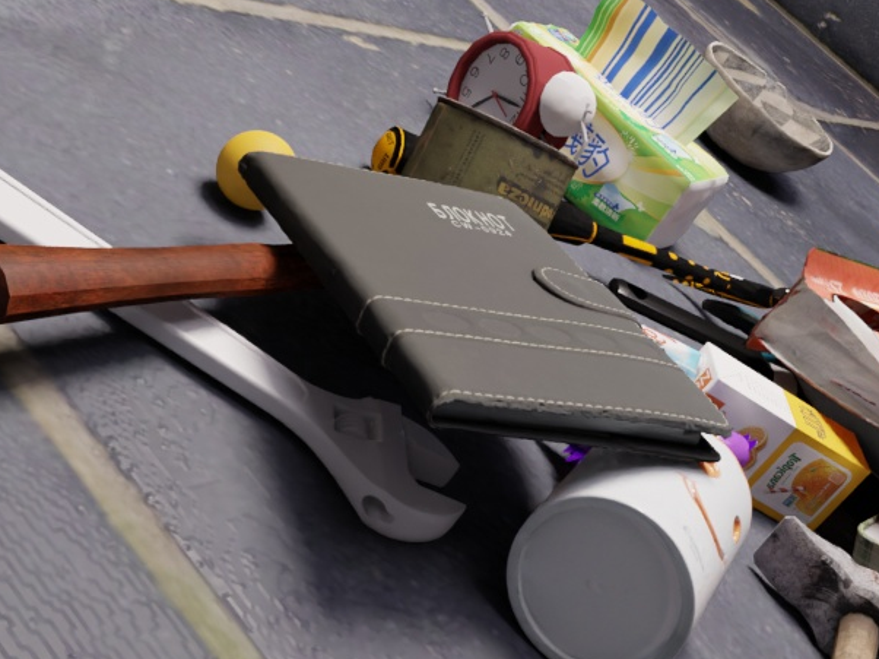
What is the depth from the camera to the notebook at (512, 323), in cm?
60.0
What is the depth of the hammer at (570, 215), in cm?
89.1
